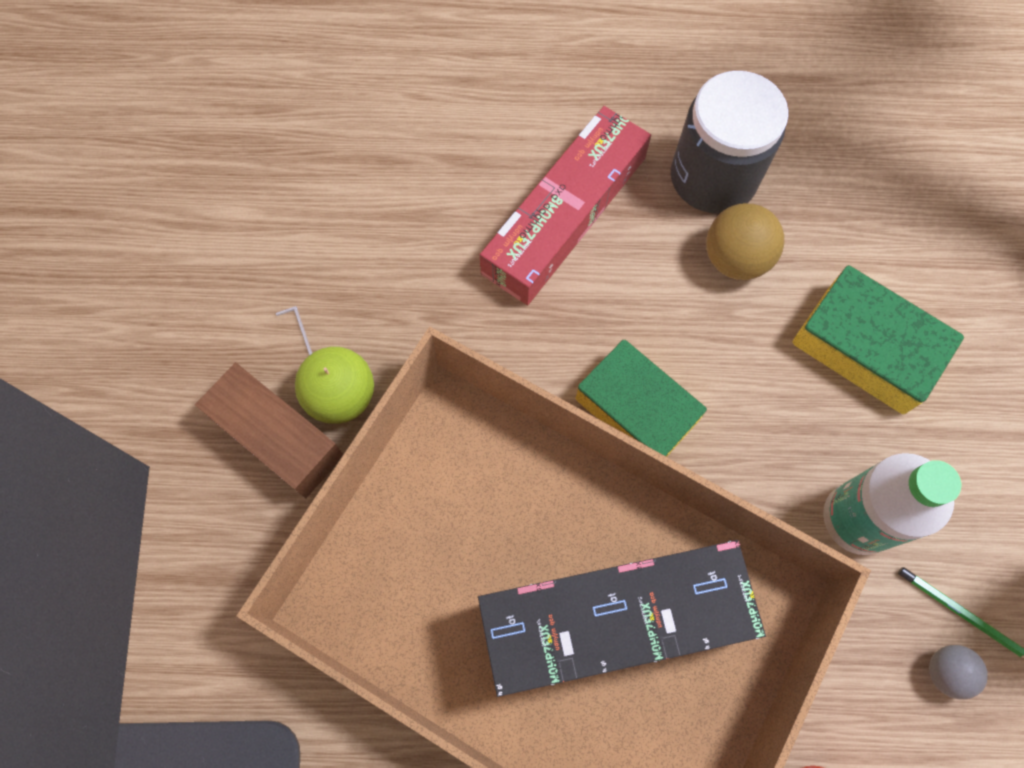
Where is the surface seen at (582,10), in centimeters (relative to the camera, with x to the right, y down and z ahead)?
(7.2, -38.2, 88.7)

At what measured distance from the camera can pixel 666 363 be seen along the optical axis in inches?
30.06

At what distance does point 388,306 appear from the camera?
780 mm

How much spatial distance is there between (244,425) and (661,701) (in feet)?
1.297

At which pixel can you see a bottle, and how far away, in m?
(892, 504), 0.614 m

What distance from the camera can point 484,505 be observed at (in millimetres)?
719

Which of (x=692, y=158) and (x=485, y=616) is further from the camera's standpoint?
(x=692, y=158)

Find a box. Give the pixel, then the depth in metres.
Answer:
(564,205), 0.768 metres

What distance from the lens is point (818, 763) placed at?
65.9 cm

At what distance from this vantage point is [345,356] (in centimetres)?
70.7

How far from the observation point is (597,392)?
2.355 feet

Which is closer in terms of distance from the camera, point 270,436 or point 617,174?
point 270,436

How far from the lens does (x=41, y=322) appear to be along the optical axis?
0.774 m

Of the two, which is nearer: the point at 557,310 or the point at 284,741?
the point at 284,741

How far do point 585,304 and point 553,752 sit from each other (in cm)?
37.4

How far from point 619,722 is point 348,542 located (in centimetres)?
25.6

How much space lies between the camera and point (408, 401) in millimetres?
729

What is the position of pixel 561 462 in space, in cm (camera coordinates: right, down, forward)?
(4.2, 6.6, 73.1)

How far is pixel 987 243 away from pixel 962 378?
0.140 metres
